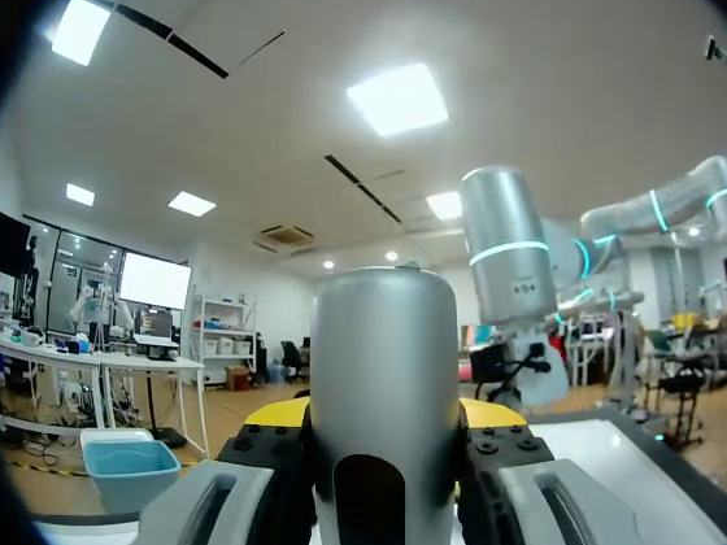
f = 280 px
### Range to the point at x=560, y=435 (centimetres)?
Around 40.2cm

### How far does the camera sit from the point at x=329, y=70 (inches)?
Around 58.3in

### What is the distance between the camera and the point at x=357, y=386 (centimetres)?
Around 7.3cm

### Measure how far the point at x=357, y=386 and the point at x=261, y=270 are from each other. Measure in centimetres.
Around 562.6cm

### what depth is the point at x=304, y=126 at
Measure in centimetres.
Around 203.9cm

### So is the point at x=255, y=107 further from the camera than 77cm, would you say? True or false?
True

